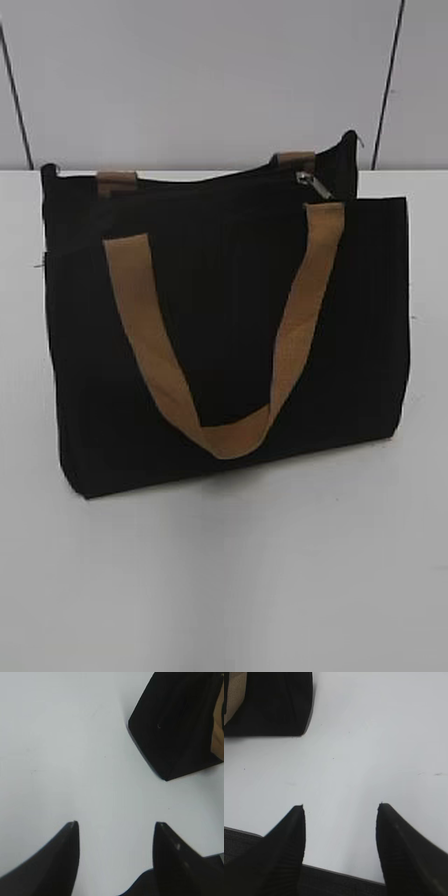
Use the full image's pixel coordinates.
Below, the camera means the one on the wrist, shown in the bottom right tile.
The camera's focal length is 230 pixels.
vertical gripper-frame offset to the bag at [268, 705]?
up: 2.3 cm

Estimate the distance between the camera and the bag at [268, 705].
37.2 cm

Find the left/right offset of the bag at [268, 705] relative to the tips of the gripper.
left: 11.2 cm

